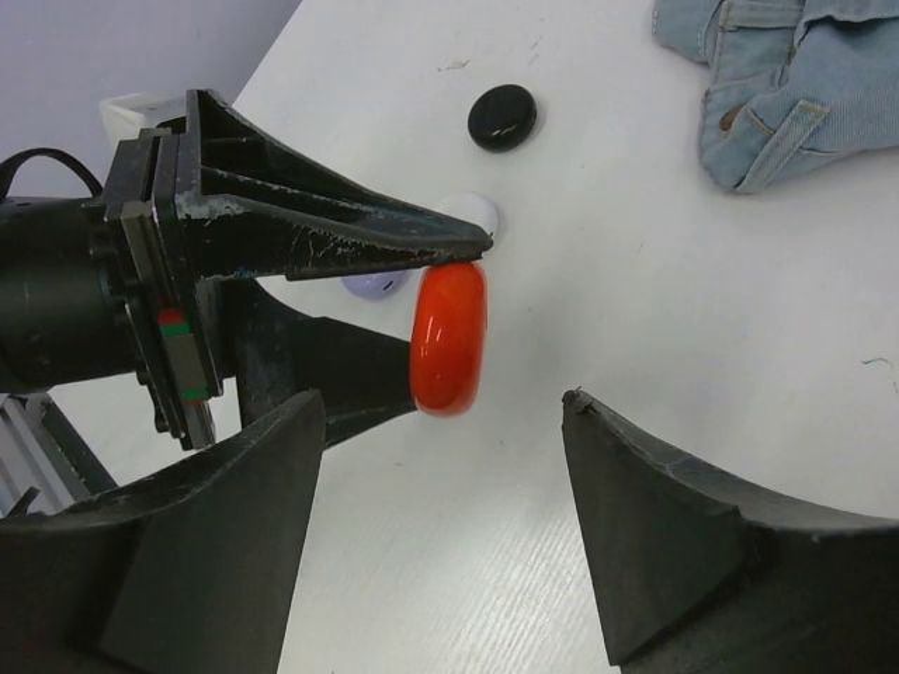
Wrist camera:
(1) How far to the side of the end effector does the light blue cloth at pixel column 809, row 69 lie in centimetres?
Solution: Relative to the jaws, the side-to-side position of the light blue cloth is 16.3 centimetres right.
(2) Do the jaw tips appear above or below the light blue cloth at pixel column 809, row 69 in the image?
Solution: The jaw tips appear below the light blue cloth at pixel column 809, row 69 in the image.
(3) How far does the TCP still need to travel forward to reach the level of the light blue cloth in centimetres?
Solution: Only counting the approach direction, the light blue cloth is forward of the fingertip plane by 16.4 centimetres.
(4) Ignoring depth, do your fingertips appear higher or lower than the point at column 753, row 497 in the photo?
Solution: In the photo, the fingertips appear higher than the point at column 753, row 497.
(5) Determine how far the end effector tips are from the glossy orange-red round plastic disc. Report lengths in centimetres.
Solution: Distance from the fingertips to the glossy orange-red round plastic disc: 2.4 centimetres.
